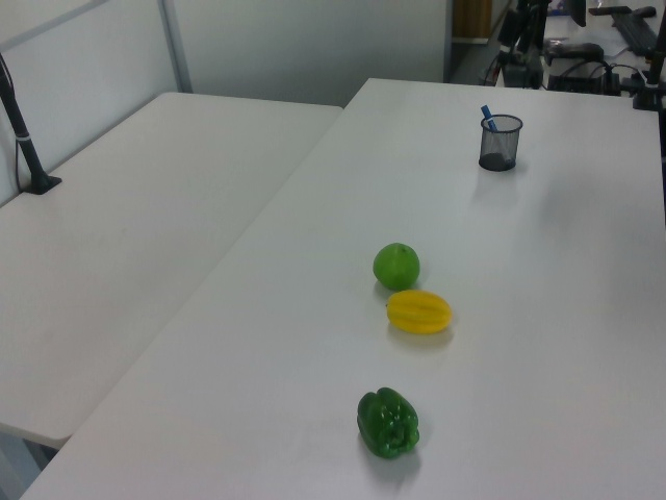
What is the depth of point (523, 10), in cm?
113.9
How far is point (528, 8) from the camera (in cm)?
113.8
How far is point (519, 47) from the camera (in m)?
1.259
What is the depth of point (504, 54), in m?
1.181
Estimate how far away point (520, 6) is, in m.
1.140
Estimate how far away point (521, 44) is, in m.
1.253
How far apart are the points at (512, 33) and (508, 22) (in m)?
0.022
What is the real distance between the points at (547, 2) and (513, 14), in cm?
6.8
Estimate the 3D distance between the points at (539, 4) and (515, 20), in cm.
5.3
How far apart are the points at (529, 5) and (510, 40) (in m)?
0.068
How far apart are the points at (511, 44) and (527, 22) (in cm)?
5.2
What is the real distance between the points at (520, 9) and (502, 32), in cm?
5.2
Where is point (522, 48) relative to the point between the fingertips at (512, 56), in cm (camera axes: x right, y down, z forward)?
2.7, -2.4, 2.4
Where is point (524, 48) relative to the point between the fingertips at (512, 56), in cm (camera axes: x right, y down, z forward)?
3.1, -2.3, 2.1
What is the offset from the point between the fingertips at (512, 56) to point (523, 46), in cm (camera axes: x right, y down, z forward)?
2.8, -2.7, 2.1
